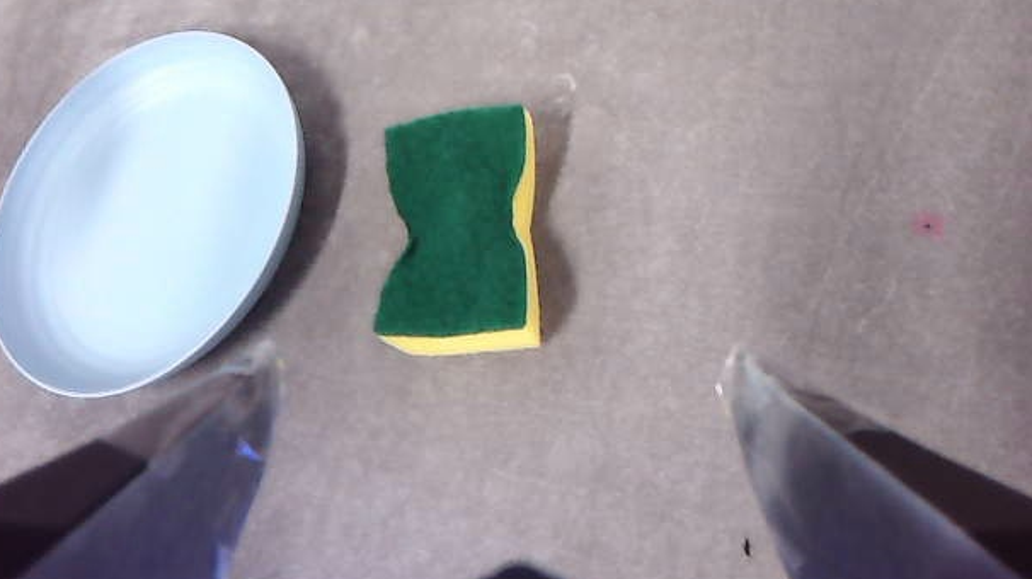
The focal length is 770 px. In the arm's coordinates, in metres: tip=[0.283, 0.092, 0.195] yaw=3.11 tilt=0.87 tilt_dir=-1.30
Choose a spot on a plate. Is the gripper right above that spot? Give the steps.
Plate: pixel (150, 201)
Spot straight below the gripper: (675, 512)
Offset right in the picture ≈ -0.273 m
Offset up in the picture ≈ 0.166 m
Picture right, in the arm's axes = (cos(yaw), sin(yaw)) = (cos(3.11), sin(3.11)) = (-1.000, 0.032)
Picture up, in the arm's axes = (-sin(yaw), cos(yaw)) = (-0.032, -1.000)
Move = offset right × picture right + offset up × picture up = -0.273 × (-1.000, 0.032) + 0.166 × (-0.032, -1.000) = (0.268, -0.175) m
Target = tip + move = (0.283, 0.092) + (0.268, -0.175) = (0.551, -0.083) m
Distance to move = √(0.268² + (-0.175)²) = 0.320 m
Lined up (within 0.02 m)? 0.320 ≥ 0.02, so no
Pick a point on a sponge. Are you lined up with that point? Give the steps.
Sponge: pixel (462, 290)
Spot straight below the gripper: (675, 512)
Offset right in the picture ≈ -0.072 m
Offset up in the picture ≈ 0.081 m
Picture right, in the arm's axes = (cos(yaw), sin(yaw)) = (cos(3.11), sin(3.11)) = (-1.000, 0.032)
Picture up, in the arm's axes = (-sin(yaw), cos(yaw)) = (-0.032, -1.000)
Move = offset right × picture right + offset up × picture up = -0.072 × (-1.000, 0.032) + 0.081 × (-0.032, -1.000) = (0.069, -0.083) m
Target = tip + move = (0.283, 0.092) + (0.069, -0.083) = (0.352, 0.009) m
Distance to move = √(0.069² + (-0.083)²) = 0.108 m
Lined up (within 0.02 m)? 0.108 ≥ 0.02, so no
